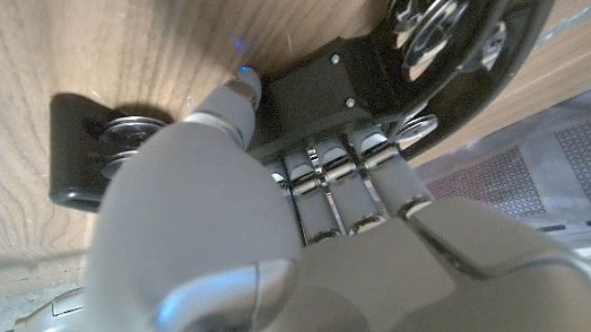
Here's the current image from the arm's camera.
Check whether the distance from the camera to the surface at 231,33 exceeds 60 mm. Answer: Yes.
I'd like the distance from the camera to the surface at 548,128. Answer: 371 mm, roughly.
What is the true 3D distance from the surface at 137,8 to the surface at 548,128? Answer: I get 505 mm.
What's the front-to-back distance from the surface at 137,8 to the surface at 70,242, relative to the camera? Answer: By about 236 mm.
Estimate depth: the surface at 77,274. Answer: The depth is 572 mm.
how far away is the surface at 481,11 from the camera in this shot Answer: Maybe 89 mm.
